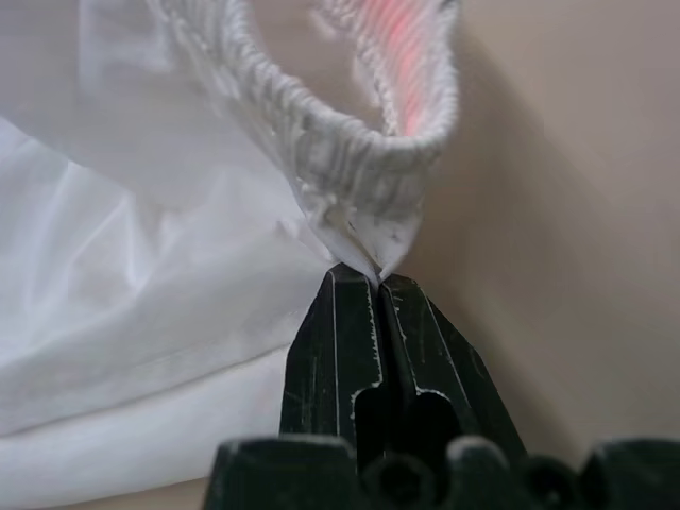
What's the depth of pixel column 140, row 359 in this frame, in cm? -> 11.4 cm
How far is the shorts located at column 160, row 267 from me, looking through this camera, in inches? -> 4.6 in
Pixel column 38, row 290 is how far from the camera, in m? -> 0.135 m
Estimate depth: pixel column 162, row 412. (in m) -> 0.110 m
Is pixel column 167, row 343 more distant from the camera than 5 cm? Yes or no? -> yes
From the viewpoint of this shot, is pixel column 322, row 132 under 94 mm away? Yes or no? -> yes
